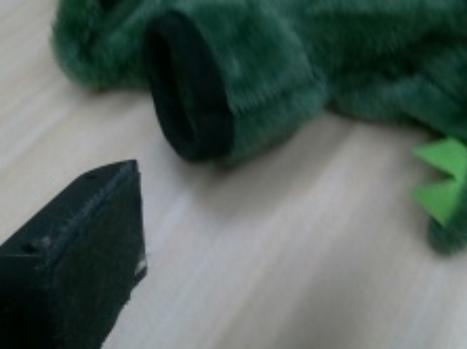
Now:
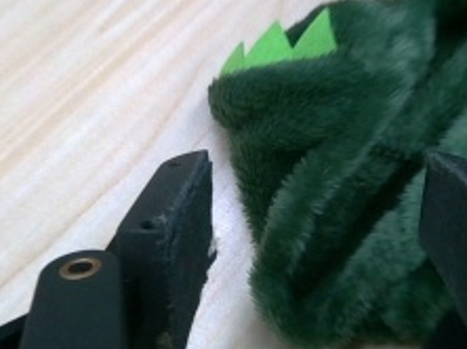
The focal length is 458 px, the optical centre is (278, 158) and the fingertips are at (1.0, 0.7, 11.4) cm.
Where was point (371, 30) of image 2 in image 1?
out of view
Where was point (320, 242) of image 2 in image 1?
[103, 14]
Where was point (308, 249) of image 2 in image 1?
[90, 17]
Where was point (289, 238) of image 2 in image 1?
[76, 7]
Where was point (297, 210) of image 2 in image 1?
out of view
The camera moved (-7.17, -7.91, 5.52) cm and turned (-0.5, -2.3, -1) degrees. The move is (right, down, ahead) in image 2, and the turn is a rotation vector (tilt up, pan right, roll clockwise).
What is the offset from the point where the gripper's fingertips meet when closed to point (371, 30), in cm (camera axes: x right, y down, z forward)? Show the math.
Match in image 1: out of view, so can't triangulate
Depth: about 12.8 cm
Right of the camera = (x - centre x) * depth / focal length = (371 - 278) * 12.8 / 458 = 2.6 cm
Down from the camera = (y - centre y) * depth / focal length = (30 - 158) * 12.8 / 458 = -3.6 cm
From the fingertips = (right, down, depth) - fingertips = (2.6, -3.6, 12.8) - (1.0, 0.7, 11.4) = (1.6, -4.3, 1.4) cm
Would closing now pinch that exact spot? no
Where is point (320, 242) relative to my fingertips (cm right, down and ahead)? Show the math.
Match in image 1: (103, 14)
Lens distortion: small
With the camera's turn undone = (103, 14) rotated by (0.5, 2.3, 1) degrees = (126, 9)
Shift in y = 9 - 242 = -233 px
Pixels from centre = 9 - 158 = -149 px
Depth = (focal length * move down - pixels from centre * move ahead) / shift = (458 * (-7.91) - (-149) * 5.52) / (-233) = (-3622.78 - (-822.48)) / (-233) = -2800.3 / (-233) = 12.0 cm
Right of the camera = (x - centre x) * depth / focal length = (320 - 278) * 12.0 / 458 = 1.1 cm
Down from the camera = (y - centre y) * depth / focal length = (242 - 158) * 12.0 / 458 = 2.2 cm
From the fingertips = (right, down, depth) - fingertips = (1.1, 2.2, 12.0) - (1.0, 0.7, 11.4) = (0.1, 1.5, 0.6) cm
Would closing now pinch that exact spot? maybe
